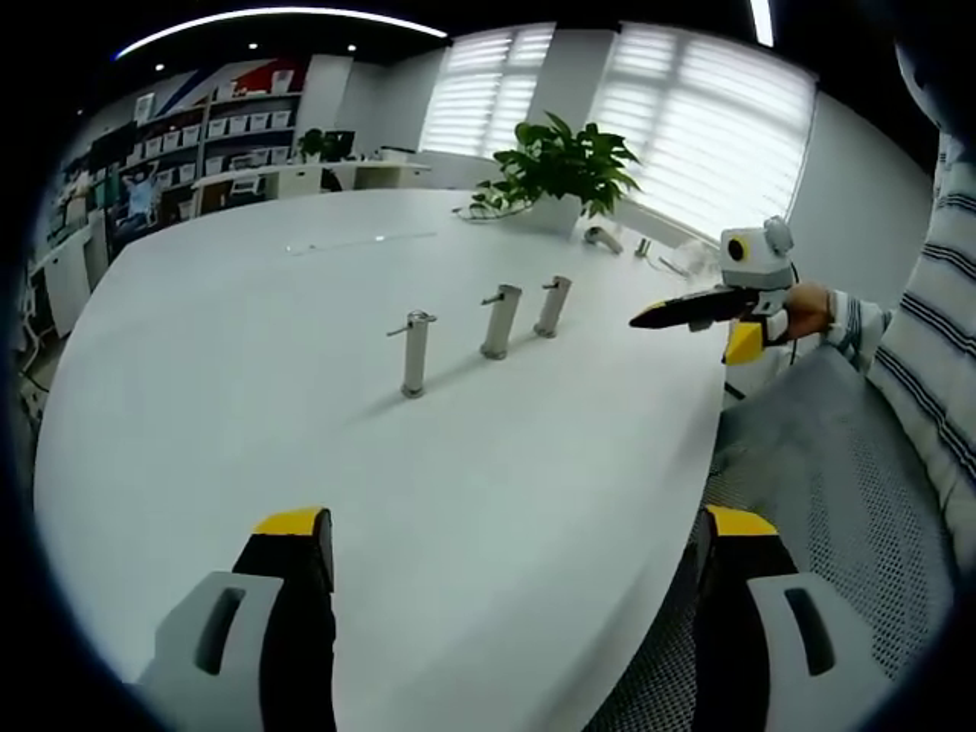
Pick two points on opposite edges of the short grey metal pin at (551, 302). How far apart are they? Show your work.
Actual size ≈ 6.7 cm
Edges: (541, 336), (560, 276)
Size in pixels = √((560 - 541)² + (336 - 276)²) = 63 px
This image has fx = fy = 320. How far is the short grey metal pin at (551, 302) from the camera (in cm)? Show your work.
Distance = focal length · actual size / size in pixels = 320 · 6.7 / 63 = 34.0 cm
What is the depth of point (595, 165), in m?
0.70
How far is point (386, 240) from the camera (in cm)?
49.9
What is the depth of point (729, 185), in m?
1.58
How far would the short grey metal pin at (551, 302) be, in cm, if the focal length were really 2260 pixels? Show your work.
Distance = focal length · actual size / size in pixels = 2260 · 6.7 / 63 = 240.3 cm
